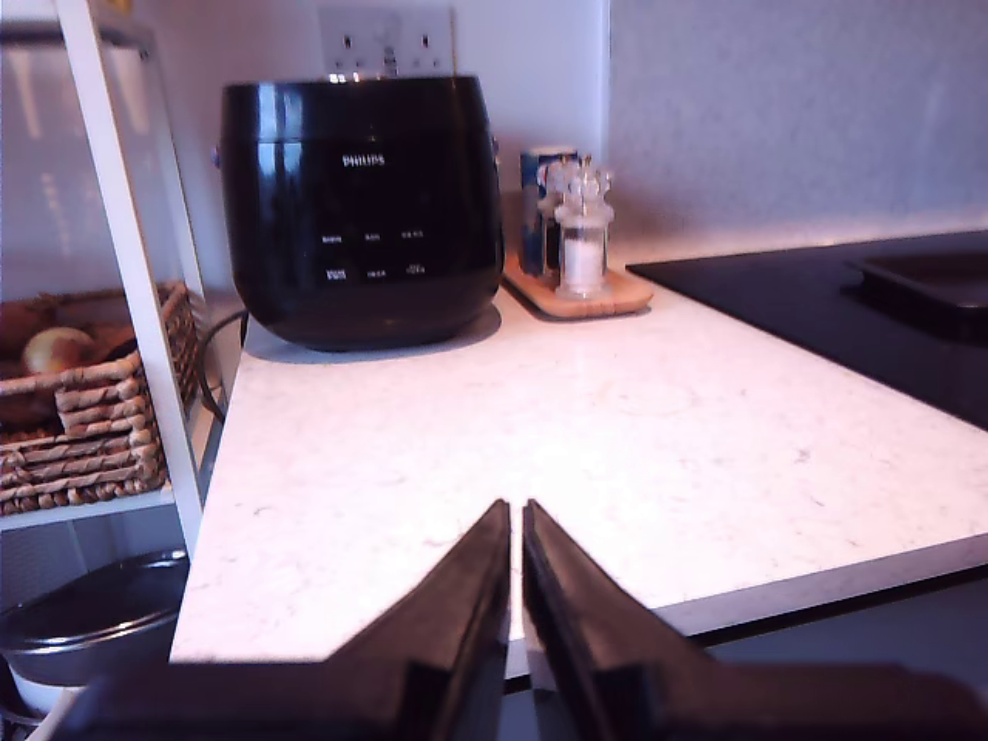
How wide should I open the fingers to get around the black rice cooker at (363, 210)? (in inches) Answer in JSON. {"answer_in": 8.7}
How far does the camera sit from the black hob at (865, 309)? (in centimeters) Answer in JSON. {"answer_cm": 71.0}
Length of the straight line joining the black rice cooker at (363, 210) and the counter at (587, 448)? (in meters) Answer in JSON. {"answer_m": 0.263}
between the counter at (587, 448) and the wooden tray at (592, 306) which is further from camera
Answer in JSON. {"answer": "wooden tray"}
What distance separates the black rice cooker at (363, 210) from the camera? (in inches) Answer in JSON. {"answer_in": 21.6}
